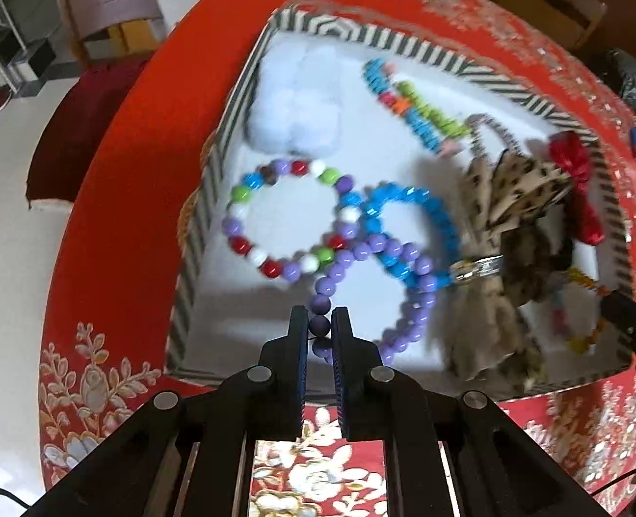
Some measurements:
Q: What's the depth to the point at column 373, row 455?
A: 13.4 cm
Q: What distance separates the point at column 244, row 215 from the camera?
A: 14.7 cm
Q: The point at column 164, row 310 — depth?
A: 13.7 cm
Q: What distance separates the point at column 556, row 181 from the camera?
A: 11.9 cm
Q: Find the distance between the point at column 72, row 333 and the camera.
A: 12.3 cm
